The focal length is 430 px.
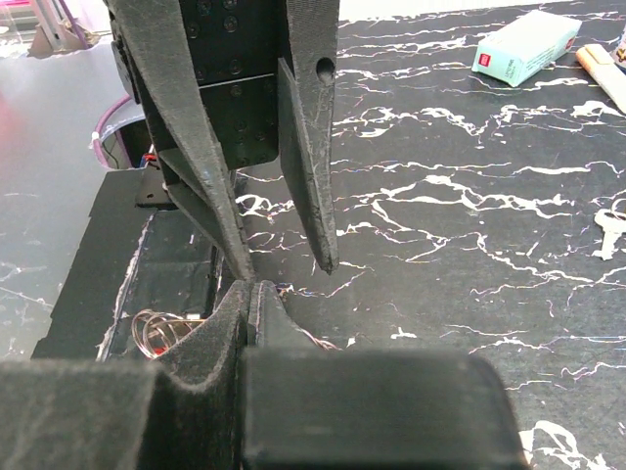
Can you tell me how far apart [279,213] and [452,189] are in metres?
0.152

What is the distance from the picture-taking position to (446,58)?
531mm

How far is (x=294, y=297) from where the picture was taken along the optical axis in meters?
0.311

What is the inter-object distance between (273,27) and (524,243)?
259mm

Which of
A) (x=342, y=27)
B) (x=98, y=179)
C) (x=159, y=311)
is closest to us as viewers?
(x=159, y=311)

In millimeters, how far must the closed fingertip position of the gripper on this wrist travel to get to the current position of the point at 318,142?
63

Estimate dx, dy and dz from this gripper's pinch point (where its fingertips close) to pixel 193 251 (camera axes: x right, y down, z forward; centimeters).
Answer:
(-7.9, -0.6, 19.8)

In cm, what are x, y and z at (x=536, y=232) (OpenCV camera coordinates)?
(17.2, -0.2, 34.4)

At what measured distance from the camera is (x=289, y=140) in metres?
0.182

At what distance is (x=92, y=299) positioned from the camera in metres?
0.313

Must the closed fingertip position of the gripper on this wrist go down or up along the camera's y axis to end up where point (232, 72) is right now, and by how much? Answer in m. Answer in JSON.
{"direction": "up", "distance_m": 0.088}

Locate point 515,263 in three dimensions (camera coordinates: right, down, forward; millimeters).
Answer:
(148, 21, 325)

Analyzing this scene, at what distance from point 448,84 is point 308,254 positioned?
0.285 meters

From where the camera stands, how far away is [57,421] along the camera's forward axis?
0.028m

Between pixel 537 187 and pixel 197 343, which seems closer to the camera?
pixel 197 343

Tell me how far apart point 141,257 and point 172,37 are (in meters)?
0.238

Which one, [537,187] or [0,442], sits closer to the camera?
[0,442]

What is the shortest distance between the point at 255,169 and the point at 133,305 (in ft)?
0.565

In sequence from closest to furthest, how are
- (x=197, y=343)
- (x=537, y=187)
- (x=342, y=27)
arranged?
(x=197, y=343) → (x=537, y=187) → (x=342, y=27)

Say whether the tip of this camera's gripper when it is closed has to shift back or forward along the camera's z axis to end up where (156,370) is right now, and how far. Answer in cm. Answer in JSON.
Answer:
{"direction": "back", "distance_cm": 11.2}

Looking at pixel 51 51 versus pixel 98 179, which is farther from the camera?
pixel 51 51

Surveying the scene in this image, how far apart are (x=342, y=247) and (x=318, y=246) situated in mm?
169

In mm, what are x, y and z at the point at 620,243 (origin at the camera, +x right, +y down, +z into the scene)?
(228, 6, 335)

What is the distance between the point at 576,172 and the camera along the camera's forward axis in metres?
0.387

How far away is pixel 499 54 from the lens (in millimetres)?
476

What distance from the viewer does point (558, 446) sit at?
0.242 meters

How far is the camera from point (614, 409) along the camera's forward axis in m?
0.255
